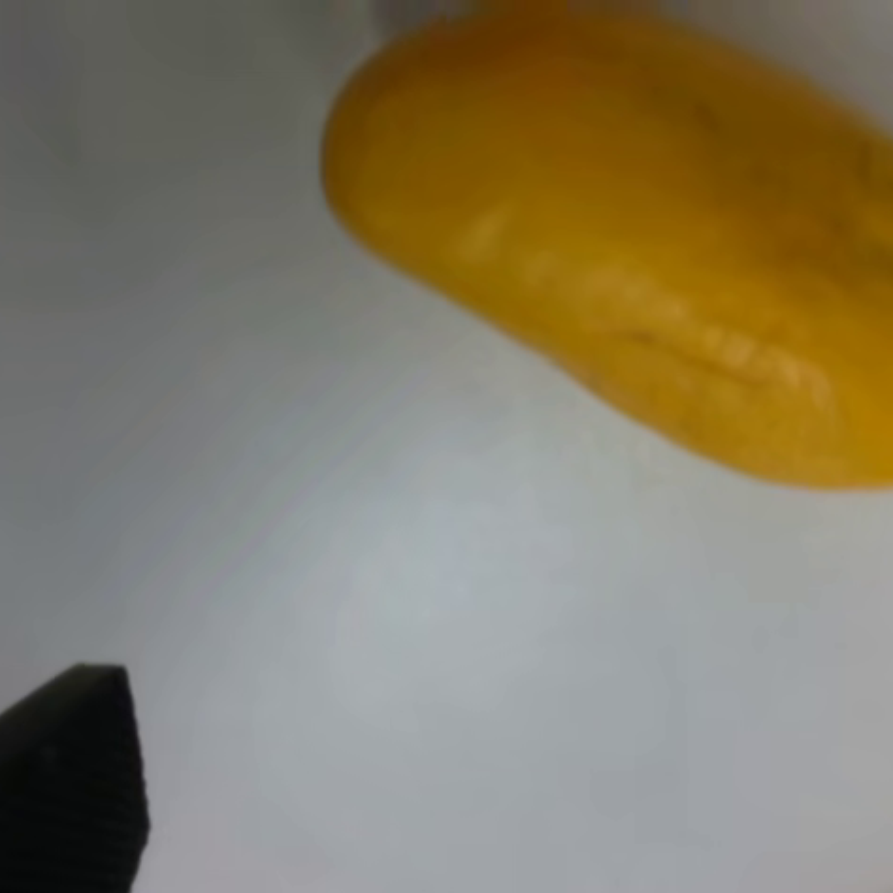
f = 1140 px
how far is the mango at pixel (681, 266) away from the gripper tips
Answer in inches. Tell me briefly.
3.0 inches from the fingertips.
